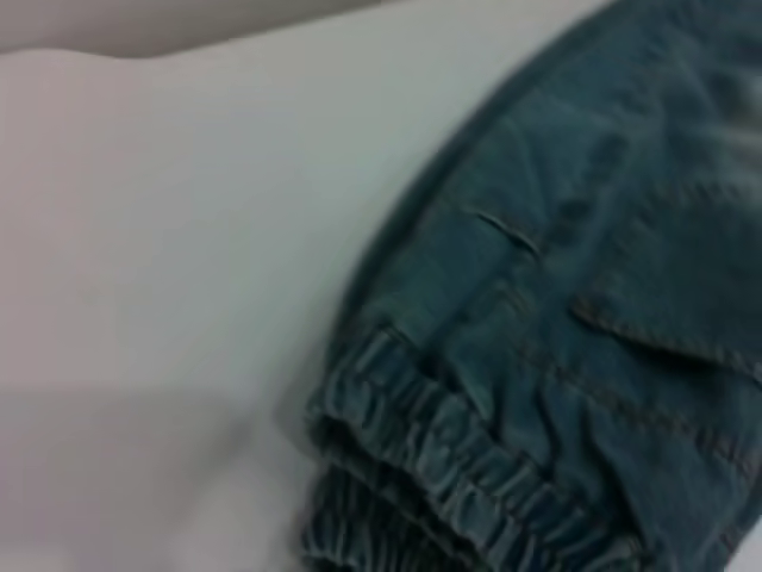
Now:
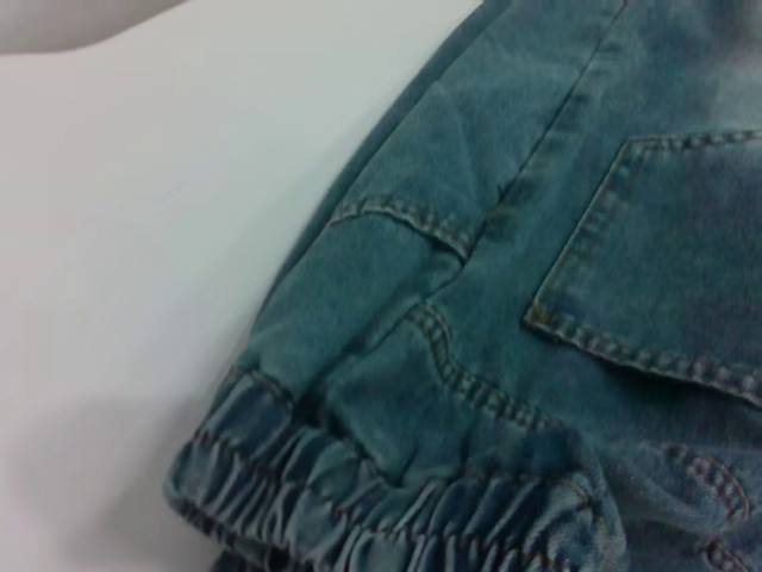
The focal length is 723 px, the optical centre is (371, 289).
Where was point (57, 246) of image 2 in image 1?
[85, 221]
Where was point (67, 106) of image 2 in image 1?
[117, 98]
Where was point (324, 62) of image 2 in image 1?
[355, 108]
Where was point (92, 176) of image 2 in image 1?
[128, 165]
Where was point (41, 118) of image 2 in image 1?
[91, 103]
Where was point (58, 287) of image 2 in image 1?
[79, 259]
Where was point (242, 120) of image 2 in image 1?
[273, 144]
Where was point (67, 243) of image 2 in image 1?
[94, 220]
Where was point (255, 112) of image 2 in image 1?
[286, 139]
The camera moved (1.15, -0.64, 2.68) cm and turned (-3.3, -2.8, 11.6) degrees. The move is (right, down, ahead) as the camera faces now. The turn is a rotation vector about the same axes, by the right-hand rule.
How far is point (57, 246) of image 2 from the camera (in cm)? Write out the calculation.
Match in image 1: (85, 221)
Lens distortion: small
Without the rotation = (85, 221) rotated by (3.3, 2.8, -11.6) degrees = (112, 235)
Parallax in x = 112 - 57 = 55 px
Pixels from centre = 112 - 371 = -259 px
Depth = (focal length * move right - pixels from centre * move ahead) / parallax = (723 * 1.15 - (-259) * 2.68) / 55 = (831.45 - (-694.12)) / 55 = 1525.57 / 55 = 27.7 cm
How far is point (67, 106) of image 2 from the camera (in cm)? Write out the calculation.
Match in image 1: (117, 98)
Lens distortion: small
Without the rotation = (117, 98) rotated by (3.3, 2.8, -11.6) degrees = (115, 108)
Parallax in x = 115 - 67 = 48 px
Pixels from centre = 115 - 371 = -256 px
Depth = (focal length * move right - pixels from centre * move ahead) / parallax = (723 * 1.15 - (-256) * 2.68) / 48 = (831.45 - (-686.08)) / 48 = 1517.53 / 48 = 31.6 cm
